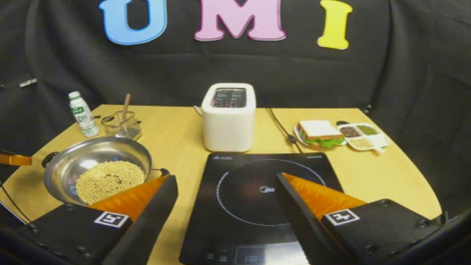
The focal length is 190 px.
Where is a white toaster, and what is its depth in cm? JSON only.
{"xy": [228, 118], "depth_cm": 41.8}
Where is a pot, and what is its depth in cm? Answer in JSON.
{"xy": [75, 155], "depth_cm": 35.9}
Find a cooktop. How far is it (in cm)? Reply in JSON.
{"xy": [255, 211], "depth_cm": 27.0}
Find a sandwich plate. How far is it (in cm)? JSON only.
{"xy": [320, 132], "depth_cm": 47.9}
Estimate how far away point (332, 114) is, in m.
0.677
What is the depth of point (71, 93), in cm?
43.9
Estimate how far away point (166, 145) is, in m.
0.520
